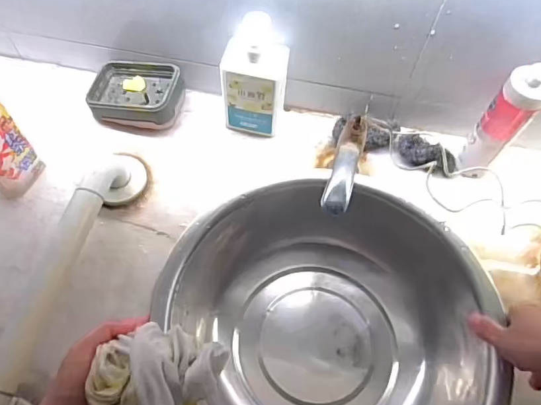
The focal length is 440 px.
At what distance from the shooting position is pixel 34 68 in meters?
0.683

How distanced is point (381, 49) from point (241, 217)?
10.75 inches

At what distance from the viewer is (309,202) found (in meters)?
0.561

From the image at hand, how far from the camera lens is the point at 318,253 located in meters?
0.617

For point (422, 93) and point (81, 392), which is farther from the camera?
point (422, 93)

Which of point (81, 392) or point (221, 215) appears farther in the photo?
point (221, 215)

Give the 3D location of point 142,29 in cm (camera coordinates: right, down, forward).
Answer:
(-18.6, -25.2, 62.8)

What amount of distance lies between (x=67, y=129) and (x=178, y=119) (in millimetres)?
161

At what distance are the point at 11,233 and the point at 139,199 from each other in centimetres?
16.7

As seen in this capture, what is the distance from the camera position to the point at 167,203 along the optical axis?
591 millimetres

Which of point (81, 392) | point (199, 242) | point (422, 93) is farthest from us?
point (422, 93)

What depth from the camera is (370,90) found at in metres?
0.608

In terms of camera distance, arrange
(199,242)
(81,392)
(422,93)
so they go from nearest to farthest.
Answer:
(81,392)
(199,242)
(422,93)

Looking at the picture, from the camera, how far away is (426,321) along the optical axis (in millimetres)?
546

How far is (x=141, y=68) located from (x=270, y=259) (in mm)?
351

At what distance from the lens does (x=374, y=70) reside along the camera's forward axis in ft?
1.915

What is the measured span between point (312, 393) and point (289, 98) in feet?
1.312

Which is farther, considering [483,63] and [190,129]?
[190,129]

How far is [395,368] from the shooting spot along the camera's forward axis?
56.0 cm

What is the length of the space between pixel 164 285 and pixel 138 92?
0.317 meters

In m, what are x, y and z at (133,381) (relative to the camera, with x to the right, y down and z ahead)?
(-0.099, 0.130, 0.321)

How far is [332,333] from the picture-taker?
580mm

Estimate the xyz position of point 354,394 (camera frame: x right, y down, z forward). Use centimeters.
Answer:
(10.1, 23.3, 55.1)
